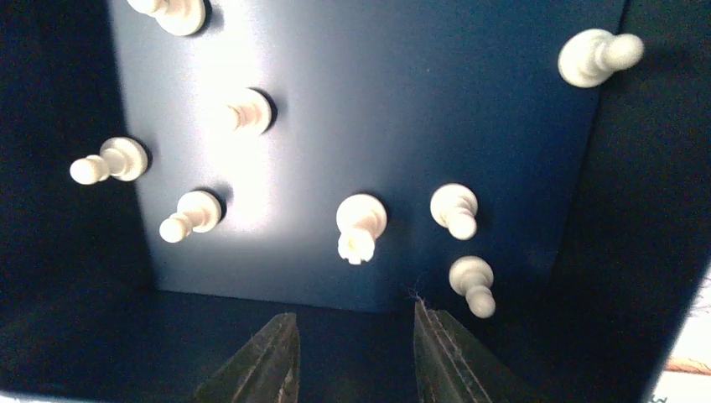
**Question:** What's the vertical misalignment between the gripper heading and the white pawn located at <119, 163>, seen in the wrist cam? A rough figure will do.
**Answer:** In the gripper frame, the vertical correction needed to align with the white pawn located at <119, 163> is 3cm up.

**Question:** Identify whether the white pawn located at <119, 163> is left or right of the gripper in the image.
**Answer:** With the gripper as reference, the white pawn located at <119, 163> sits to the left.

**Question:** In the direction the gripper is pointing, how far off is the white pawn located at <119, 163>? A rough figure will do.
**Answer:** Looking down the gripper's axis, the fingertips are behind the white pawn located at <119, 163> by 5cm.

